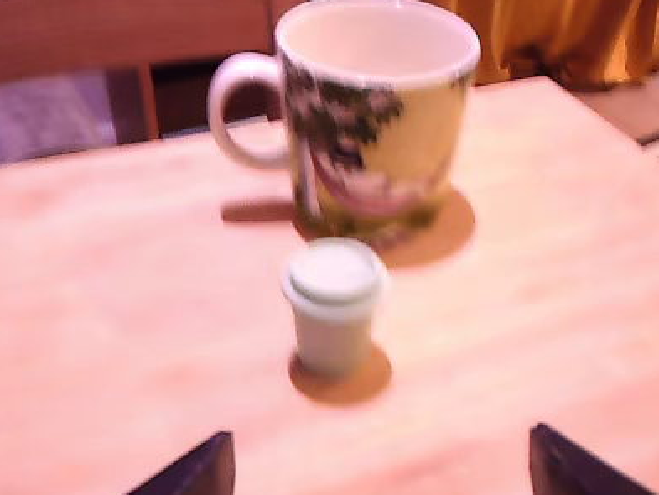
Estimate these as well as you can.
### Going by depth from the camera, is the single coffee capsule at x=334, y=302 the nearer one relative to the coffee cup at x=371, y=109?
Yep.

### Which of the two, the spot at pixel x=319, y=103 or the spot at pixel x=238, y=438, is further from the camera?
The spot at pixel x=319, y=103.

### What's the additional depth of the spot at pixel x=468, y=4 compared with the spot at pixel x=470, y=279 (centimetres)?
152.0 cm.

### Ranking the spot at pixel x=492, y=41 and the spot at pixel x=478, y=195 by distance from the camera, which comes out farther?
The spot at pixel x=492, y=41.

